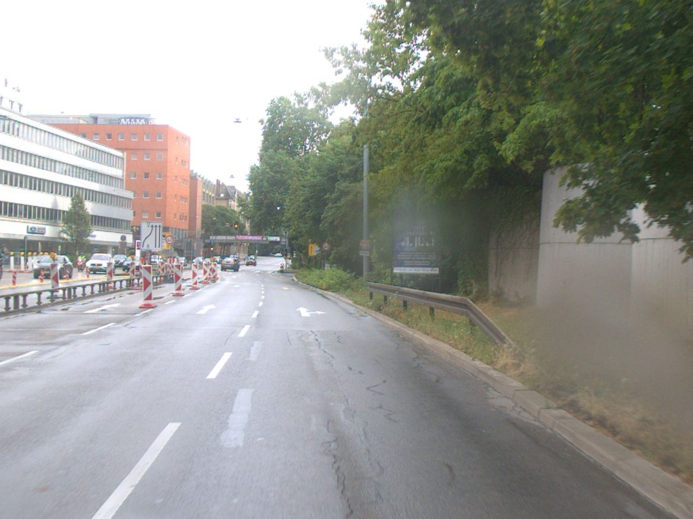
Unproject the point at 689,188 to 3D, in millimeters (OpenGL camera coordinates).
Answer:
(3762, 742, -9480)

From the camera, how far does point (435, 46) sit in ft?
34.7

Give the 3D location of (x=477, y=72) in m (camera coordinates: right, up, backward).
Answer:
(1.61, 2.20, -10.62)

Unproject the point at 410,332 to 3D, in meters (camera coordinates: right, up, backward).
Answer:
(1.37, -1.47, -18.33)

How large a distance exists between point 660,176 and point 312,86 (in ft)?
54.0

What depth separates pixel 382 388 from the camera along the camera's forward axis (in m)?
10.3

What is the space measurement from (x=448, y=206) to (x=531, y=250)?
11.3ft

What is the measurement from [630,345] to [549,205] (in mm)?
6673

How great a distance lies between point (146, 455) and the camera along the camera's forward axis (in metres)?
6.61

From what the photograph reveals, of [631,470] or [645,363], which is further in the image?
[645,363]

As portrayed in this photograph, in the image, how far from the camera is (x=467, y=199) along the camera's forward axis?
22565mm

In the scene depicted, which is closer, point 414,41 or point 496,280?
point 414,41

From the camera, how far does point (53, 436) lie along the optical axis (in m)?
7.33

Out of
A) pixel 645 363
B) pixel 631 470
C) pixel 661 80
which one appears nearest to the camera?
pixel 631 470

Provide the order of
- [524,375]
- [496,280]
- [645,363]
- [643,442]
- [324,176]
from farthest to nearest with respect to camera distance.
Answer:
[324,176] → [496,280] → [645,363] → [524,375] → [643,442]

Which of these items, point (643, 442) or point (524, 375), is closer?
point (643, 442)

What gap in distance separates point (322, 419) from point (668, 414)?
3182mm

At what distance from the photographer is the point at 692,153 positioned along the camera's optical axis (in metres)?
9.91

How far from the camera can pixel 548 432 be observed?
791cm

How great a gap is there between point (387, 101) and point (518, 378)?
15609 millimetres

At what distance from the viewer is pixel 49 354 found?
13498 mm

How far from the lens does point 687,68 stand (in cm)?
900

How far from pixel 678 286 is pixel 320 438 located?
24.3 ft
